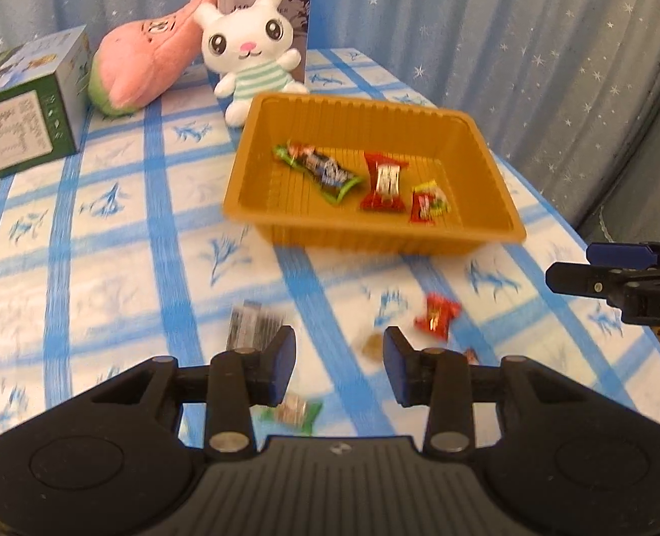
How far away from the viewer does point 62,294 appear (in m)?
0.294

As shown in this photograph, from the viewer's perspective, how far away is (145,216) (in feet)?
1.191

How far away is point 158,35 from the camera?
1.407 feet

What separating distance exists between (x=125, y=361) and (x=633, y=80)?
1363mm

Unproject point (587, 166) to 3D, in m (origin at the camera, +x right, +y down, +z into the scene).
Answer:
(0.882, -0.335, 1.034)

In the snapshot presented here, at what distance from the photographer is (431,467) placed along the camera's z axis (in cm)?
5.5

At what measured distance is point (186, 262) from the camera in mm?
336

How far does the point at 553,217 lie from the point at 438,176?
6.68 inches

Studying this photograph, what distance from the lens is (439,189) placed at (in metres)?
0.414

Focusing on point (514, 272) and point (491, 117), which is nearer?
point (514, 272)

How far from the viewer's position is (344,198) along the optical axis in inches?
15.91

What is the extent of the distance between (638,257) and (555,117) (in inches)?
40.70

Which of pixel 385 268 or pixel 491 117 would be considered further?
pixel 491 117

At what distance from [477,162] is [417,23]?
1.636 feet

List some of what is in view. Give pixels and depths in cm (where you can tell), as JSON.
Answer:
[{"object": "white bunny plush", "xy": [254, 50], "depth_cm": 41.0}, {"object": "green-wrapped candy", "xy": [294, 411], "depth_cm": 25.3}, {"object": "green box", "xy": [17, 126]}, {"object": "red candy", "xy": [437, 317], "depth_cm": 31.0}, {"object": "green-black packet", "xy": [322, 169], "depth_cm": 40.1}, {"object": "grey box", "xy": [294, 0], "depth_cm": 43.5}]

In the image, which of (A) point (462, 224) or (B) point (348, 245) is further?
(A) point (462, 224)

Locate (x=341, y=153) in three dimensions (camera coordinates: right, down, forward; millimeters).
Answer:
(14, -142, 452)

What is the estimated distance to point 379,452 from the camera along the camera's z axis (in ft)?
0.196
